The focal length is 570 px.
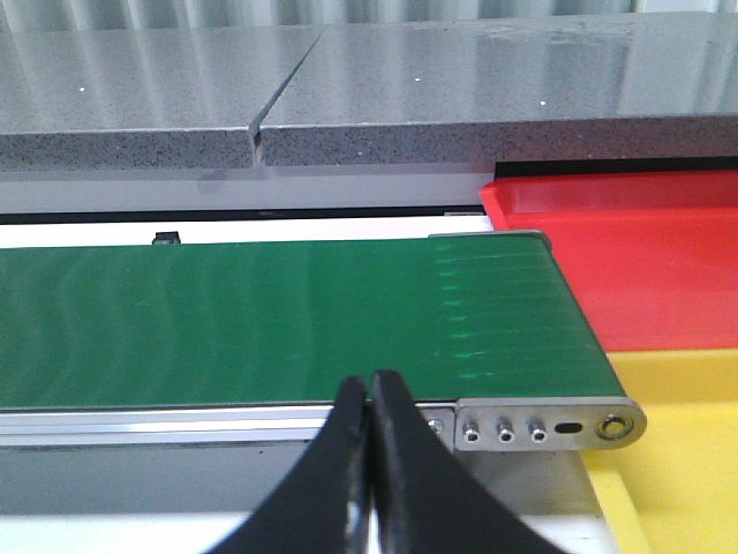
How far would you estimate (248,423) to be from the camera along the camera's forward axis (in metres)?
0.253

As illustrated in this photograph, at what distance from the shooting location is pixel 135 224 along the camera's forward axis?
0.569 metres

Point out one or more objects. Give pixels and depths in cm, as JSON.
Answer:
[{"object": "red tray", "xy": [646, 254], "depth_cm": 48.1}, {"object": "yellow tray", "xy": [682, 428], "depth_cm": 31.8}]

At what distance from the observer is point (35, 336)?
30.1 cm

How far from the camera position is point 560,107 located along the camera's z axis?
1.734 ft

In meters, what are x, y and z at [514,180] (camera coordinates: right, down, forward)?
(0.142, -0.079, 0.541)

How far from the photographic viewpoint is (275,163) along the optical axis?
530 mm

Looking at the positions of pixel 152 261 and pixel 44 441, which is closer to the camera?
pixel 44 441

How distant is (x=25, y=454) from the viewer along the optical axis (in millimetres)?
267

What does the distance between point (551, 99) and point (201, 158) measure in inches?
13.34

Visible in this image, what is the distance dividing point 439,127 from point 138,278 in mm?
290

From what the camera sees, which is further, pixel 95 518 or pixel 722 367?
pixel 722 367

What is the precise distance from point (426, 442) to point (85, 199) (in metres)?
0.574

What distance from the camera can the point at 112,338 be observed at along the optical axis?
29.7 centimetres

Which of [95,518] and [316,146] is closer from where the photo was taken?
[95,518]

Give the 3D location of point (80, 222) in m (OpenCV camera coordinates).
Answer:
(-0.290, -0.042, 0.582)

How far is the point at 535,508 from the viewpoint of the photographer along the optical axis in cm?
27.8

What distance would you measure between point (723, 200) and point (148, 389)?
52.9 cm
